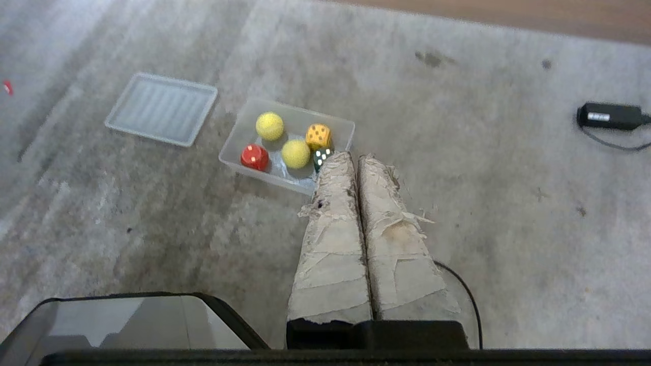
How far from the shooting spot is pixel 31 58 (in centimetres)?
101.6

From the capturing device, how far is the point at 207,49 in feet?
3.143

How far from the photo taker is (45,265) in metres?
0.761

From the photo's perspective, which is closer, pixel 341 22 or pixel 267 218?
pixel 267 218

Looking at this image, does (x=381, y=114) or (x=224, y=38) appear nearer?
(x=381, y=114)

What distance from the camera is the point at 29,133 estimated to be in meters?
0.908

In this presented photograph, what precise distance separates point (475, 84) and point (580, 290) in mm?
512

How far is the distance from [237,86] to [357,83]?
32.8cm

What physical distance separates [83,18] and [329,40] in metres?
0.834

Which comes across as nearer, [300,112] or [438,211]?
[438,211]

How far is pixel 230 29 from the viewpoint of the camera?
0.979 metres

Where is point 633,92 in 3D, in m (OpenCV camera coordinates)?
(0.736, -0.228, 0.776)

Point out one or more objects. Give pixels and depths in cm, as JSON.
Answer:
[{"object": "box", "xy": [264, 178], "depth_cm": 76.7}, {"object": "balls", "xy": [269, 126], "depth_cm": 77.0}]

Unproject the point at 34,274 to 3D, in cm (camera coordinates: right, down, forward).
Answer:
(-67.8, 20.4, 75.5)

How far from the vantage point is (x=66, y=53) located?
1.011 m

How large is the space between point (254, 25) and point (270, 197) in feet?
1.833

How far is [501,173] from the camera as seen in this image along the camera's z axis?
0.730 meters

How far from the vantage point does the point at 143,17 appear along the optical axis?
1037mm
